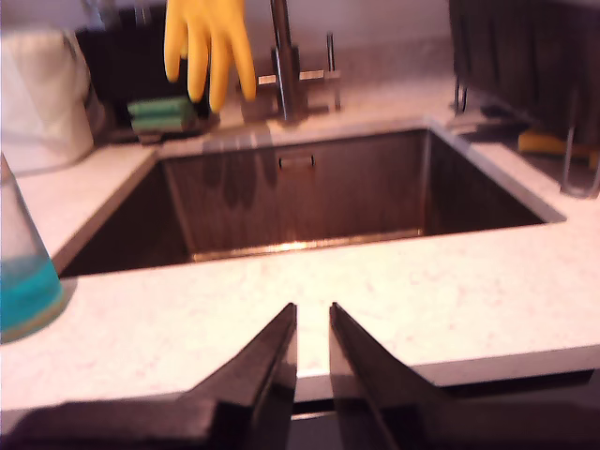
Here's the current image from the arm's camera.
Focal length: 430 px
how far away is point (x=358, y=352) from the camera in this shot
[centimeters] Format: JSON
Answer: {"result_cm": 10}
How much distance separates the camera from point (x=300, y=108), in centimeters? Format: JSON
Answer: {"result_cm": 74}
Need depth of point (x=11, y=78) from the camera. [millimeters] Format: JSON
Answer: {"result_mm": 549}
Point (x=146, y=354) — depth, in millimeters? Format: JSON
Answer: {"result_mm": 255}
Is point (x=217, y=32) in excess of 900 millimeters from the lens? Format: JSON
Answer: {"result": false}
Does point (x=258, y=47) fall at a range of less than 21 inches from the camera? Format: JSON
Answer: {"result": false}
